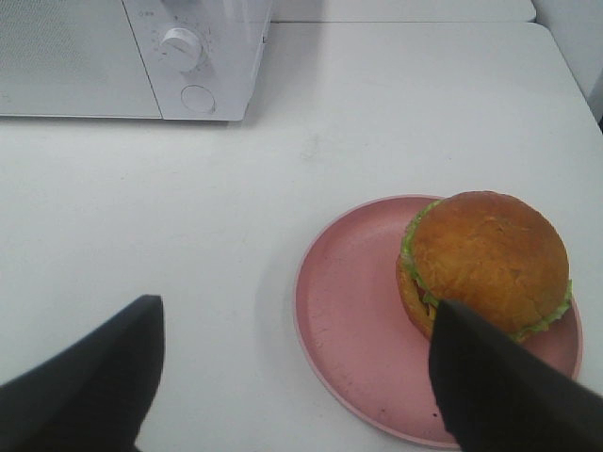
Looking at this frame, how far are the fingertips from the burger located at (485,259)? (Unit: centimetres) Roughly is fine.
Around 21 centimetres to the burger located at (485,259).
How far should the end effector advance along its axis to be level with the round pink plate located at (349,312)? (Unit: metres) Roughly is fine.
Around 0.22 metres forward.
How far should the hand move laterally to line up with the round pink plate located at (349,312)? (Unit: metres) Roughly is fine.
0.04 metres right to line up with the round pink plate located at (349,312).
